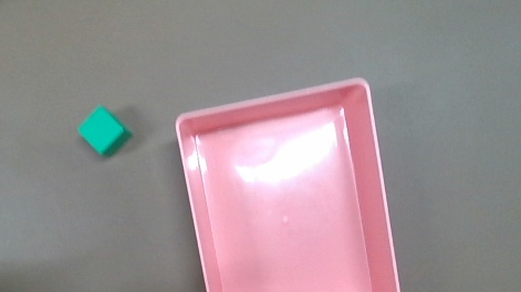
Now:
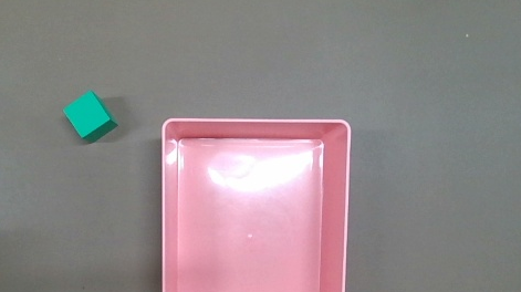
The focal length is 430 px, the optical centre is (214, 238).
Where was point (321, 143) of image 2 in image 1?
[341, 108]
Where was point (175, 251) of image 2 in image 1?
[212, 248]
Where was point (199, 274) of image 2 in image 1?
[241, 268]
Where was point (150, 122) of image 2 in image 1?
[164, 124]
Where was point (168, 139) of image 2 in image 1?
[185, 138]
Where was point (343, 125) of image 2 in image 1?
[360, 85]
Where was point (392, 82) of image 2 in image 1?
[404, 30]
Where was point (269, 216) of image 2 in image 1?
[301, 195]
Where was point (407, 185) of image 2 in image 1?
[442, 134]
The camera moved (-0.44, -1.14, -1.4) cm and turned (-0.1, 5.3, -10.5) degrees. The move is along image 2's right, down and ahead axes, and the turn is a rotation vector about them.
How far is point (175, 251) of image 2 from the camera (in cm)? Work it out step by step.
Same point in image 1: (212, 248)
Lens distortion: small
Without the rotation = (212, 248) rotated by (0.1, -5.3, 10.5) degrees = (171, 243)
Shift in y = 243 − 251 = -8 px, too small to triangulate
Depth ≈ 63.7 cm
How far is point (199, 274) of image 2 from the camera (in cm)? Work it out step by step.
Same point in image 1: (241, 268)
Lens distortion: small
Without the rotation = (241, 268) rotated by (0.1, -5.3, 10.5) degrees = (196, 268)
Shift in y = 268 − 274 = -6 px, too small to triangulate
Depth ≈ 66.1 cm
